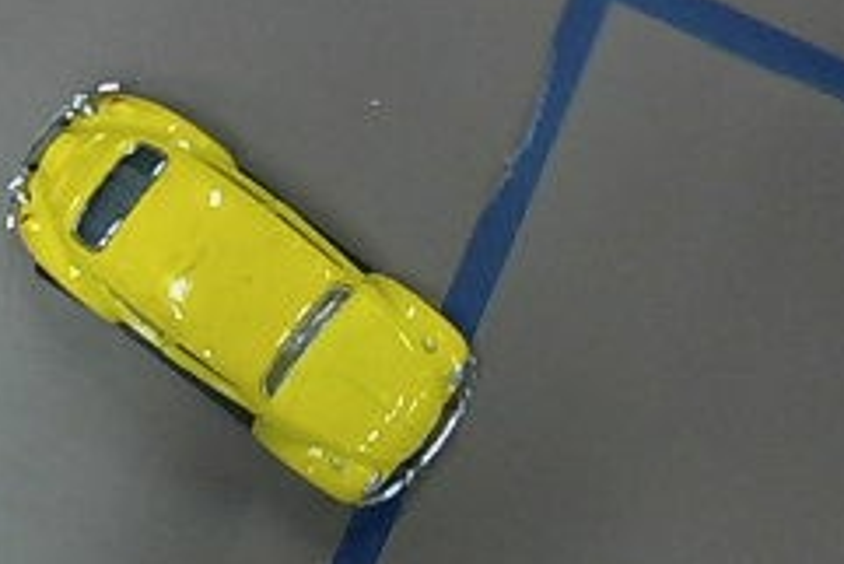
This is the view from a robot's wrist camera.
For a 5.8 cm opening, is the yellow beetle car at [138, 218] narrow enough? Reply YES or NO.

YES

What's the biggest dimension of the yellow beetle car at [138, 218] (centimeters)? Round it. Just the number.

11

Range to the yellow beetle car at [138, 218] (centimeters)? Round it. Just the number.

34

